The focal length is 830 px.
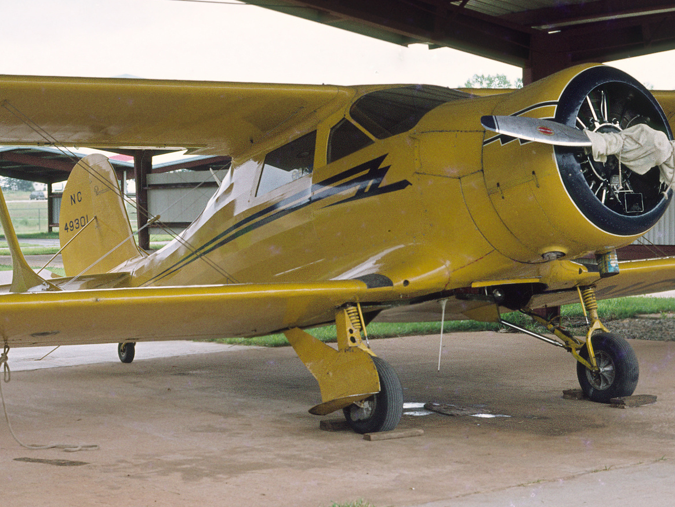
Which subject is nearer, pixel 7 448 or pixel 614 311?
pixel 7 448

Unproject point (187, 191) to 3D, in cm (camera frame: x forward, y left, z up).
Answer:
(2719, 487, 200)

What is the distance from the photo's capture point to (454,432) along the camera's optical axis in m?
6.19

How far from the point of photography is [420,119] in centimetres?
611

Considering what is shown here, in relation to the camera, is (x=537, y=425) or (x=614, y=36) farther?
(x=614, y=36)

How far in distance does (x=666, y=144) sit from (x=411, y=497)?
2.86 metres

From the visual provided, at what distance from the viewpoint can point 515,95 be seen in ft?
18.6

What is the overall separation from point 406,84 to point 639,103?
73.5 inches

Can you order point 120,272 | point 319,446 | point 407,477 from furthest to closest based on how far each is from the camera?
point 120,272
point 319,446
point 407,477

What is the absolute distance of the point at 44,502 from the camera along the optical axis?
4.52m

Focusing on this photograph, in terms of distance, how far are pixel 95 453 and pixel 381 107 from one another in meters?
3.28

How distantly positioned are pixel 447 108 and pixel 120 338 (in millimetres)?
2981

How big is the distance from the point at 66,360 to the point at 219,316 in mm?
5698

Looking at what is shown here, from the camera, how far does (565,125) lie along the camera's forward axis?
521cm

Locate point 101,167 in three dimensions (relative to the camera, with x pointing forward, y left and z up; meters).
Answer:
(9.79, 2.75, 1.00)

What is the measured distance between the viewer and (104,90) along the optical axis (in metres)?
6.37

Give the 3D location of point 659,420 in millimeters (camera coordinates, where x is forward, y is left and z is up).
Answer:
(6395, -2487, -1292)

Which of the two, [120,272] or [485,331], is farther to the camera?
[485,331]

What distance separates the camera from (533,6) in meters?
12.4

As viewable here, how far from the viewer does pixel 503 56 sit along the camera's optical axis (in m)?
12.3

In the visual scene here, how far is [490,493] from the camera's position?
4.47 meters

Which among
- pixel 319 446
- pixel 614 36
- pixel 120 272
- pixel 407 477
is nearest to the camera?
pixel 407 477

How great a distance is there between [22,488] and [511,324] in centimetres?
412
